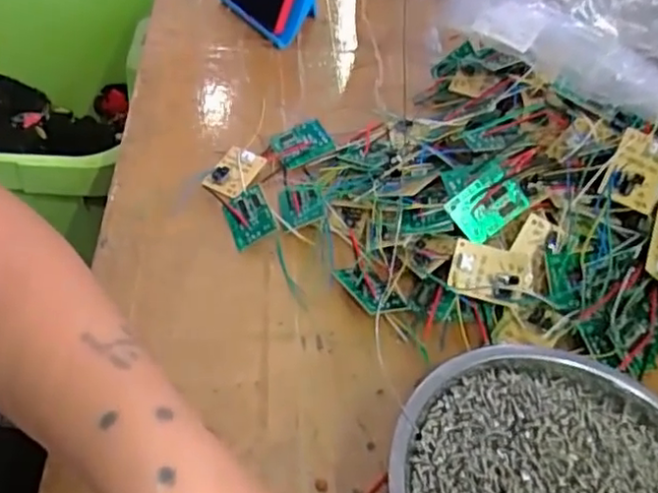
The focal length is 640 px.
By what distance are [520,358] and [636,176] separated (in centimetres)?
12.6

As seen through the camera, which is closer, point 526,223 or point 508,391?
point 508,391

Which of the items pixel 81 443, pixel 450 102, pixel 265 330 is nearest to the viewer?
pixel 81 443

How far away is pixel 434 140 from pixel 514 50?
0.08 metres

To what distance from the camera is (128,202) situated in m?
0.42

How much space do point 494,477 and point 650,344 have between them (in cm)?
13.9

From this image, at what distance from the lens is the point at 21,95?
0.88 m

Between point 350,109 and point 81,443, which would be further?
point 350,109

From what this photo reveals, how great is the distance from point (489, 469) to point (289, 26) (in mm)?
384

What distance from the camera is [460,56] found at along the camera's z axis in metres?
0.50

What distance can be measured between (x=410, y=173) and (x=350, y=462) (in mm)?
175

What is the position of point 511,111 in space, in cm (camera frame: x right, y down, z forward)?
(12.1, -9.3, 44.7)

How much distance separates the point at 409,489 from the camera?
289 millimetres

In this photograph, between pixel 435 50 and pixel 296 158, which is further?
pixel 435 50

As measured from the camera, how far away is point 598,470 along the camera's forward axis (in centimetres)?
29.4

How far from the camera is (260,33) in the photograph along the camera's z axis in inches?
21.97

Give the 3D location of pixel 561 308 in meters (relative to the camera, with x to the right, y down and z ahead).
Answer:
(0.121, 0.031, 0.369)

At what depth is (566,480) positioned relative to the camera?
0.958ft

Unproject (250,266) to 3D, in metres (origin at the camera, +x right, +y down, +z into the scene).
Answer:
(-0.050, 0.011, 0.394)

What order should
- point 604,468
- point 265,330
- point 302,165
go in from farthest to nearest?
point 302,165, point 265,330, point 604,468

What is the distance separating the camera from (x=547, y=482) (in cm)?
29.2

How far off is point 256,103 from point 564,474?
0.33 m

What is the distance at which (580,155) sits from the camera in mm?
391
